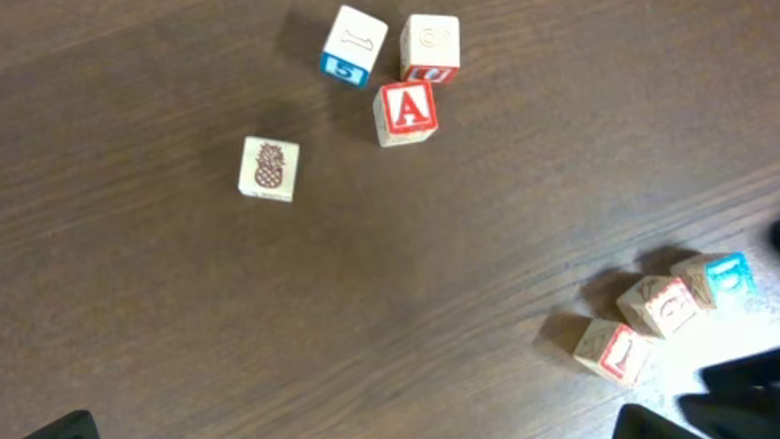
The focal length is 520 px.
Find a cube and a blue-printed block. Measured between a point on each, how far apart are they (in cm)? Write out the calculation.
Cube: pixel (356, 36), depth ≈ 30.0 cm
Blue-printed block: pixel (335, 66), depth ≈ 31.2 cm
Offset in the image plane ≈ 1.9 cm
Depth offset = 31.2 - 30.0 = 1.2 cm
Total distance = sqrt(offset in the image plane^2 + depth offset^2) = sqrt(1.9^2 + 1.2^2) = 2.2 cm
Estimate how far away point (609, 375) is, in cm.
32.1
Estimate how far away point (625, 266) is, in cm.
35.1
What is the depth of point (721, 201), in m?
0.363
